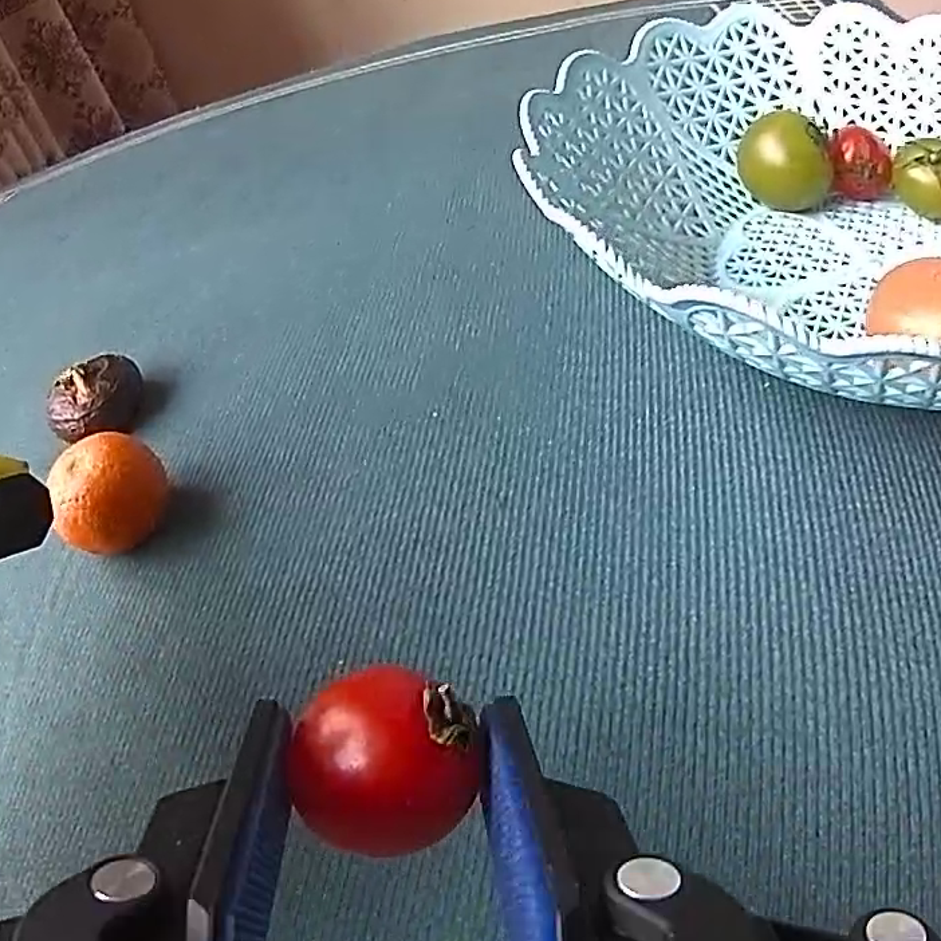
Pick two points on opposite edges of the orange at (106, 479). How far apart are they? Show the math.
True size ≈ 3.7 cm
Opposite edges: (99, 432), (118, 552)
Size in the image = √((118 − 99)² + (552 − 432)²) = 121 px
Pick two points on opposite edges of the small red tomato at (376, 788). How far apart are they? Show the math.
True size ≈ 2.7 cm
Opposite edges: (355, 852), (415, 672)
Size in the image = √((415 − 355)² + (852 − 672)²) = 190 px
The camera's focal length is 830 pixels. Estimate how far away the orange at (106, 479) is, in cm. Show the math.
Distance from the camera = focal length × true size / size in the image = 830 × 3.7 / 121 = 25.4 cm
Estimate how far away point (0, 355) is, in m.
0.377
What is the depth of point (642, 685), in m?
0.168
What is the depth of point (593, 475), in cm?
20.9
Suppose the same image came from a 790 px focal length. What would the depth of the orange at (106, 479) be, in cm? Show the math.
Distance from the camera = focal length × true size / size in the image = 790 × 3.7 / 121 = 24.2 cm
